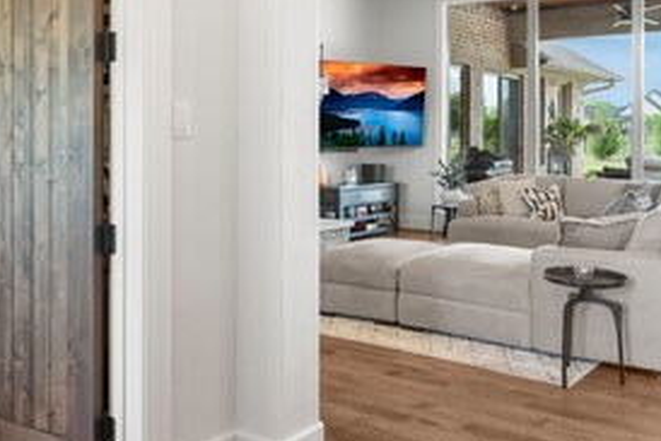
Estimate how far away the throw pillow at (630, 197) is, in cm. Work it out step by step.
Edges: (605, 205), (652, 200)
Actual size ≈ 34.3 cm
Size in the image = √((652 − 605)² + (205 − 200)²) = 47 px
Focal length ≈ 750 px
Distance = focal length × actual size ÷ size in the image = 750 × 34.3 ÷ 47 = 547.3 cm
